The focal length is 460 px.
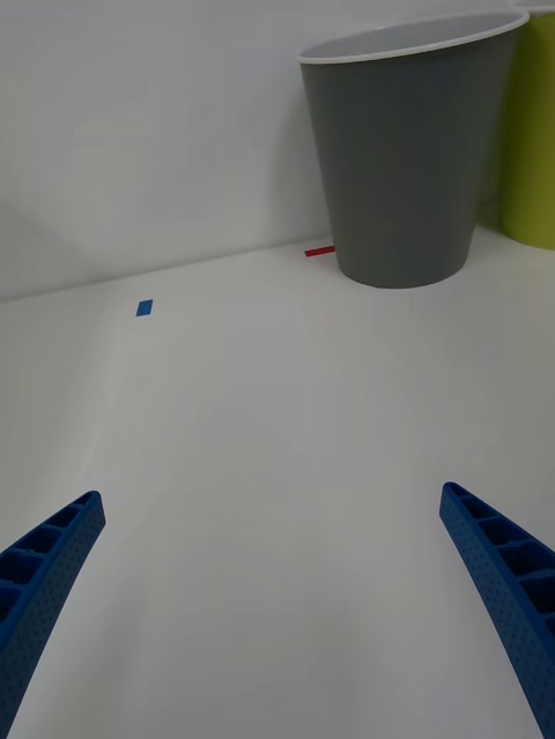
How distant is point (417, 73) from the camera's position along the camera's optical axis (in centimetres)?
36.2

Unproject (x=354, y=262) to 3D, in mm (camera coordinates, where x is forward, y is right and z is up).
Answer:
(525, 91, 126)

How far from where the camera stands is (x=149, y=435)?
0.41 meters

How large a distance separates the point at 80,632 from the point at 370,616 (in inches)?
7.14

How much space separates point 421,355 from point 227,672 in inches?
11.77

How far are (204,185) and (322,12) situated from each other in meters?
0.23

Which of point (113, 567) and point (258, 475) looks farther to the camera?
point (258, 475)

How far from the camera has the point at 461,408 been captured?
1.200 ft

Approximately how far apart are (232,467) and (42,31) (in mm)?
495

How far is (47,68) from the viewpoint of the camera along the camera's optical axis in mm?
492

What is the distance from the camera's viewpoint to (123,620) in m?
0.28

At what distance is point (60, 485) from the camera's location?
37.9cm

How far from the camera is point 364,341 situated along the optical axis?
0.45 meters

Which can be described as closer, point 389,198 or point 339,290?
point 389,198

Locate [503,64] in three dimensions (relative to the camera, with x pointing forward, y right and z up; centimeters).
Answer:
(37.7, 19.1, 25.8)

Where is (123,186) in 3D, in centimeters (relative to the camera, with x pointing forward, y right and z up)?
(57.6, -19.5, 23.6)

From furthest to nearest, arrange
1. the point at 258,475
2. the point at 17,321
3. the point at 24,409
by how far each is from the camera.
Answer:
the point at 17,321, the point at 24,409, the point at 258,475

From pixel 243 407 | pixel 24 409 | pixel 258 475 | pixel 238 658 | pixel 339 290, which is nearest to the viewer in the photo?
pixel 238 658

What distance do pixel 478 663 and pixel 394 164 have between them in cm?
39.3

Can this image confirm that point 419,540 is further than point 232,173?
No

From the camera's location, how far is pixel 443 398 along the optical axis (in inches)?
14.83

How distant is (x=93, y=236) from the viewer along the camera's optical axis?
0.61 metres

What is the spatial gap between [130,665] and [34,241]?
1.791ft
